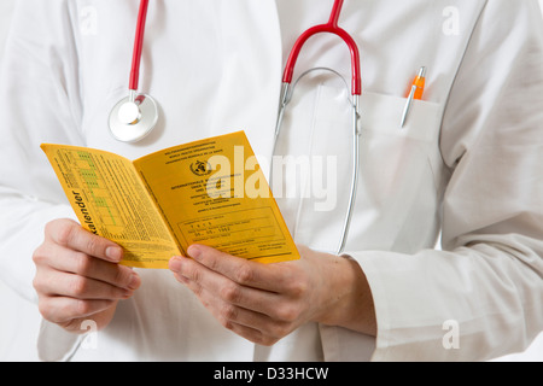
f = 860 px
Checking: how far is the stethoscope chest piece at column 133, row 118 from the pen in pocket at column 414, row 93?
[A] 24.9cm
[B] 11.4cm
A
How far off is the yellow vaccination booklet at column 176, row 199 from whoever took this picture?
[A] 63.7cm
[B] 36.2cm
A
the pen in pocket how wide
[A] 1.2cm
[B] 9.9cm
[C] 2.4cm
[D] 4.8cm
A
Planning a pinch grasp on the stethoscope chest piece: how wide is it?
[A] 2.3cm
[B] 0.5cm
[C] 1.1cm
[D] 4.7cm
D
